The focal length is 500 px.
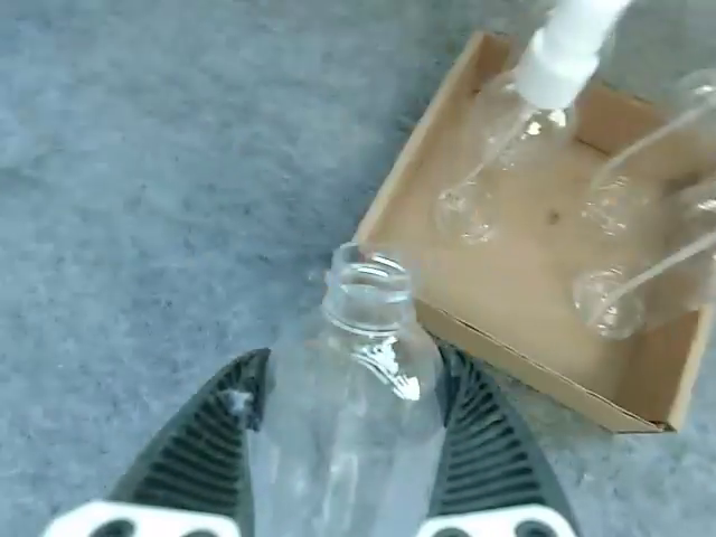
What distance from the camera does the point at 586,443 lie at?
0.777 feet

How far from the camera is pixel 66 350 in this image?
0.760 ft

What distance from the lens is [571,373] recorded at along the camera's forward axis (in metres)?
0.247

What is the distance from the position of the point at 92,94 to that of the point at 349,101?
0.143 m

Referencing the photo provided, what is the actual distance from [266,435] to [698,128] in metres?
0.208

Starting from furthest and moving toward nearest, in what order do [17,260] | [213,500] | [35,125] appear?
[35,125] > [17,260] > [213,500]

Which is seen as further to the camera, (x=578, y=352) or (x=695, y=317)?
(x=578, y=352)

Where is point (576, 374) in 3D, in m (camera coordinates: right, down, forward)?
(0.100, 0.052, 0.247)

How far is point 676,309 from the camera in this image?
0.737 feet

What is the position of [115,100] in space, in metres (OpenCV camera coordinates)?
(-0.142, -0.094, 0.282)

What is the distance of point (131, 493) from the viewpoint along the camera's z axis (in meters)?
0.076

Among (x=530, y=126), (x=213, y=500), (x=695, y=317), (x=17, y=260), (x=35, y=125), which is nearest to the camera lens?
(x=213, y=500)

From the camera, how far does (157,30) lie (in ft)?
0.990

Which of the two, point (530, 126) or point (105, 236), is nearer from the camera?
point (530, 126)

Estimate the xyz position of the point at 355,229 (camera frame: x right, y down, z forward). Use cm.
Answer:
(-0.8, -2.1, 26.6)

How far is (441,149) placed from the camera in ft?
0.946

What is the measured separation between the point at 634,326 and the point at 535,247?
6.3cm

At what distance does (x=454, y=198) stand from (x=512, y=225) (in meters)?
0.035

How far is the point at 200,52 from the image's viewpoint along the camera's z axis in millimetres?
299

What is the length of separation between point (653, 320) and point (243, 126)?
9.40 inches

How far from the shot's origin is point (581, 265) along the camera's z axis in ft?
0.885

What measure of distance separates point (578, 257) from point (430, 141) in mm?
101

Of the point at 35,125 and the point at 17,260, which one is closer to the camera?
the point at 17,260
